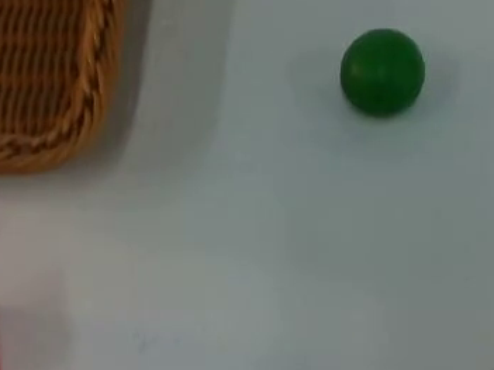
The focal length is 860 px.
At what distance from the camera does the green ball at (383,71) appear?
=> 43.5 cm
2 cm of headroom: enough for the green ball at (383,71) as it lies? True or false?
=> False
